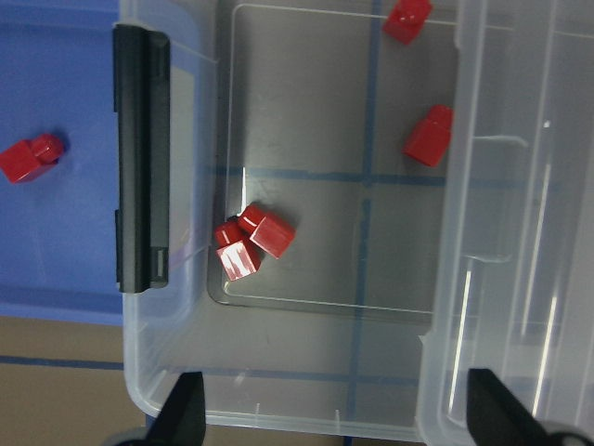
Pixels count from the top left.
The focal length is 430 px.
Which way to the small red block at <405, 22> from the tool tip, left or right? Right
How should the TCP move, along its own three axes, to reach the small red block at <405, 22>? Right 8.1 cm; up 21.2 cm; forward 25.3 cm
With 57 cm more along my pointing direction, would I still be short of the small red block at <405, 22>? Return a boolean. False
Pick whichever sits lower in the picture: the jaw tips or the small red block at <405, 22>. The jaw tips
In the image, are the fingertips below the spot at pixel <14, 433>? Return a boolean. False
